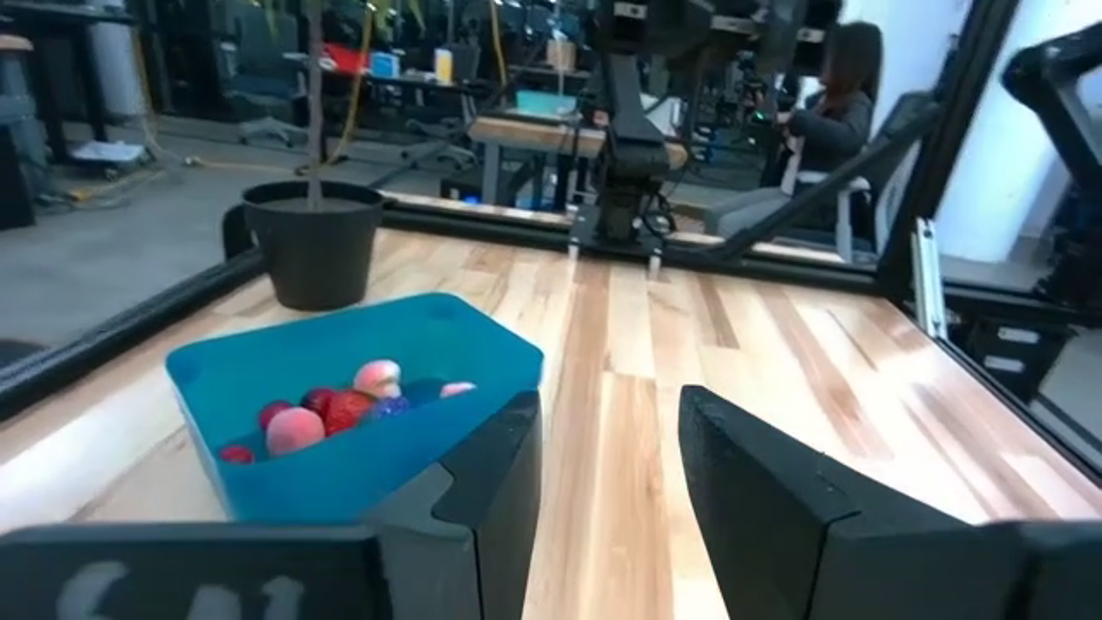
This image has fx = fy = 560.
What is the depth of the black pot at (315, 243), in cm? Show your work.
Physical size ≈ 9.6 cm
Edge pixels: (259, 246), (372, 246)
Size in pixels = 372 - 259 = 113 px
Distance from the camera = focal length * physical size / size in pixels = 560 * 9.6 / 113 = 47.6 cm
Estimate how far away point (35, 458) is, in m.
0.311
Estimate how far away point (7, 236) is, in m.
2.695
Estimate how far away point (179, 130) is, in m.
4.901
